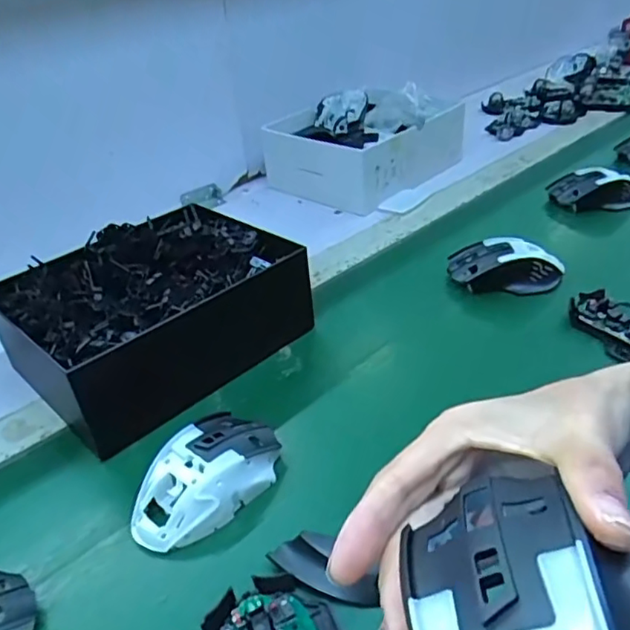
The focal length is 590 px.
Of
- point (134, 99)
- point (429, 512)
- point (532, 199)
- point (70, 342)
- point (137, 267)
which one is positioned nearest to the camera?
point (429, 512)

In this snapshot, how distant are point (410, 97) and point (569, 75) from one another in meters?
0.477

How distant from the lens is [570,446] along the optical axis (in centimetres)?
19.9

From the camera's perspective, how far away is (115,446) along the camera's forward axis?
457mm

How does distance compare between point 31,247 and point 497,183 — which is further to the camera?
point 31,247

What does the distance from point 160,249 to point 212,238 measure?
5.2cm

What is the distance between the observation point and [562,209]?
0.721 meters

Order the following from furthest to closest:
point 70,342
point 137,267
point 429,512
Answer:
1. point 137,267
2. point 70,342
3. point 429,512

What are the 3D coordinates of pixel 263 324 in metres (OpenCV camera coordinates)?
(-0.046, 0.008, 0.530)

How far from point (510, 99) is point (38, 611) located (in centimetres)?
110.1

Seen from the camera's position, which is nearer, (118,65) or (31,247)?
(118,65)

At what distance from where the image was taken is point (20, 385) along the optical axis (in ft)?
1.770

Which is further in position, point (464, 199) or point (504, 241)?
point (464, 199)

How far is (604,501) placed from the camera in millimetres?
170

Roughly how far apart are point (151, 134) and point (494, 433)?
0.788m

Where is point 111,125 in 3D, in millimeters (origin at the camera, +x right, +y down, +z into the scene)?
(-294, -274, 859)

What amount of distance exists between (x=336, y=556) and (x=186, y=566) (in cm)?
20.7

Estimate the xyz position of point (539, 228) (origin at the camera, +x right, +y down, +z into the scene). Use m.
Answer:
(0.268, -0.103, 0.709)

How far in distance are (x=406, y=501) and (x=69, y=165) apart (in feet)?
2.725

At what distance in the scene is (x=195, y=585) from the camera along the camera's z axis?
1.167 ft

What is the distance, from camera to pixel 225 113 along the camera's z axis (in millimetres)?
877

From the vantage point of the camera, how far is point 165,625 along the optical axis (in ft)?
1.105

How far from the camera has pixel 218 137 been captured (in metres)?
0.899
